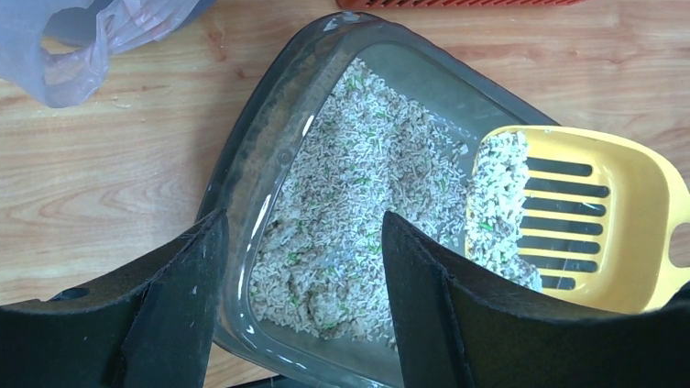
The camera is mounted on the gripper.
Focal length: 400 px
how much further does the gripper need to advance to be level with the yellow slotted plastic scoop
I need it in cm.

4.3 cm.

What direction, left or right, puts the gripper in line with the yellow slotted plastic scoop?

Right.

